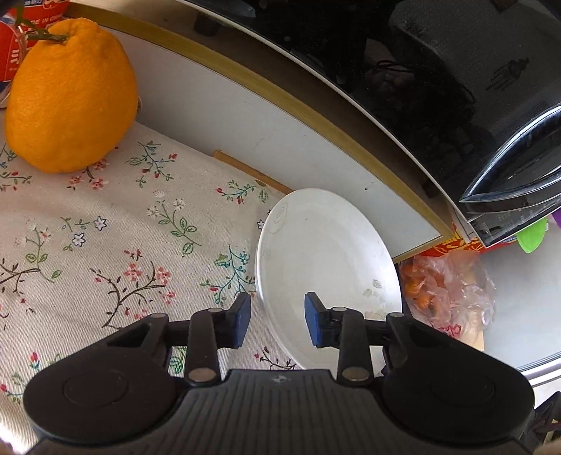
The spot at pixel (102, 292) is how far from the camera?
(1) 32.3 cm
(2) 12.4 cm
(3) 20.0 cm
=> 2
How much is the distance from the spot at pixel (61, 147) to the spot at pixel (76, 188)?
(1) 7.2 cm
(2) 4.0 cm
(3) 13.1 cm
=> 2
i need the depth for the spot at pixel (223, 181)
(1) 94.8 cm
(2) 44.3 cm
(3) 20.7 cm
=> 3
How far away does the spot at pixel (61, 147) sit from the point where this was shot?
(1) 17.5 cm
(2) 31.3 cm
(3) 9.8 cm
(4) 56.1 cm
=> 3
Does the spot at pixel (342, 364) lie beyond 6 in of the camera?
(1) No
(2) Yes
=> 1
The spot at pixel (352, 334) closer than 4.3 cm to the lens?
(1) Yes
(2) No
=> 2
